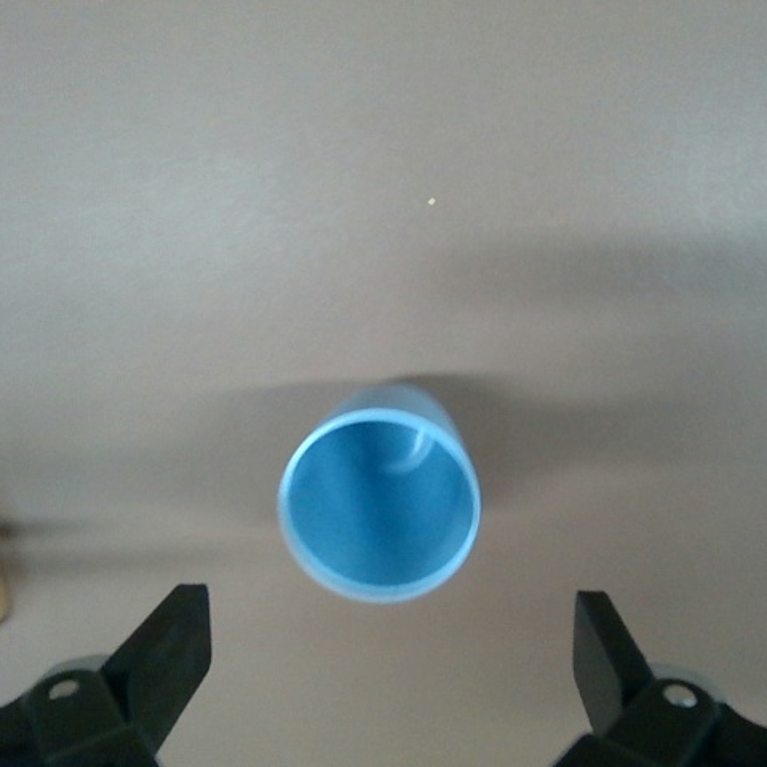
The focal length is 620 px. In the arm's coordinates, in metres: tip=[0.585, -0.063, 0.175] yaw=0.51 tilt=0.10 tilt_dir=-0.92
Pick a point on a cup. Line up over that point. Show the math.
Cup: at (379, 494)
Where the gripper would land: (407, 441)
Gap right in the image ≈ -0.015 m
Gap up in the image ≈ -0.023 m
Image right, in the arm's axes = (cos(yaw), sin(yaw)) = (cos(0.51), sin(0.51)) = (0.873, 0.488)
Image up, in the arm's axes = (-sin(yaw), cos(yaw)) = (-0.488, 0.873)
Move = gap right × image right + gap up × image up = -0.015 × (0.873, 0.488) + (-0.023) × (-0.488, 0.873) = (-0.002, -0.027) m
New position = tip + move = (0.585, -0.063) + (-0.002, -0.027) = (0.583, -0.090) m
Distance to move = √((-0.002)² + (-0.027)²) = 0.027 m
Already lined up (within 0.02 m)? 0.027 ≥ 0.02, so no
